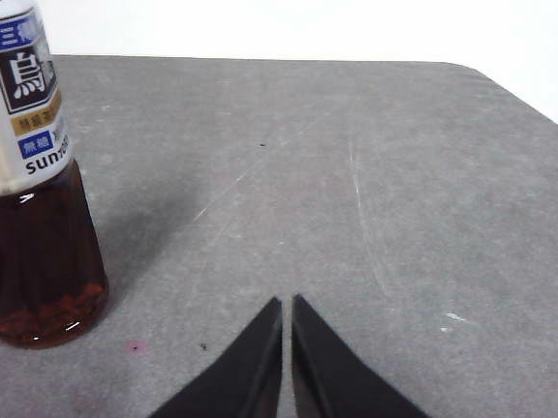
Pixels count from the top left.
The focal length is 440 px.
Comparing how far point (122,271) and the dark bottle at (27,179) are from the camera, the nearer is the dark bottle at (27,179).
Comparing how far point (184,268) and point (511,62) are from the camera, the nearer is point (184,268).
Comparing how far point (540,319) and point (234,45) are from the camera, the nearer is point (540,319).
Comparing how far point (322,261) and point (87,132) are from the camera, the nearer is point (322,261).
